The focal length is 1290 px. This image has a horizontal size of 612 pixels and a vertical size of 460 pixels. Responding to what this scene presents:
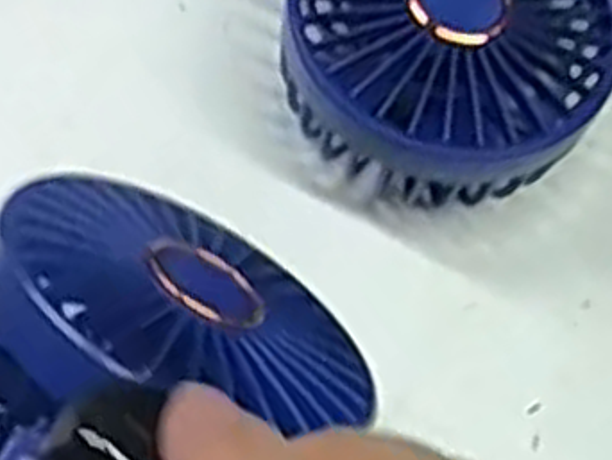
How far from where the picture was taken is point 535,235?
1.199ft

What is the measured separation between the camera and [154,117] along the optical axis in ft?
1.200

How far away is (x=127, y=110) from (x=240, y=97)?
0.033 metres

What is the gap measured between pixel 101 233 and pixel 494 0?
0.130 m

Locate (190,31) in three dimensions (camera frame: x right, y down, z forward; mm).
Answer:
(-34, -58, 381)

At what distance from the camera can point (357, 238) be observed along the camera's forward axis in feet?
1.173

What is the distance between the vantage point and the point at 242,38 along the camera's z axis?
1.254 ft

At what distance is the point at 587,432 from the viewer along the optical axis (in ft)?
1.138

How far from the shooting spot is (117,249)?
0.261 meters

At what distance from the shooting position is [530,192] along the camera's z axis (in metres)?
0.370

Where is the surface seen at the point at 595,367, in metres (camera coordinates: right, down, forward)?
(0.077, 0.037, 0.354)

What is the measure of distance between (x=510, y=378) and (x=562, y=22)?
94 mm

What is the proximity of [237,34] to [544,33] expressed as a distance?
9.1 cm

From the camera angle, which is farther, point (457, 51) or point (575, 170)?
point (575, 170)

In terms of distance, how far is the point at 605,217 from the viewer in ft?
1.216

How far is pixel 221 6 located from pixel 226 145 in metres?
0.047

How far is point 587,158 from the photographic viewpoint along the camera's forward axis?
1.233 feet

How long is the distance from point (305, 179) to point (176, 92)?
0.045 meters

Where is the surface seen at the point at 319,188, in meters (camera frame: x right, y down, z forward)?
(0.004, -0.011, 0.364)
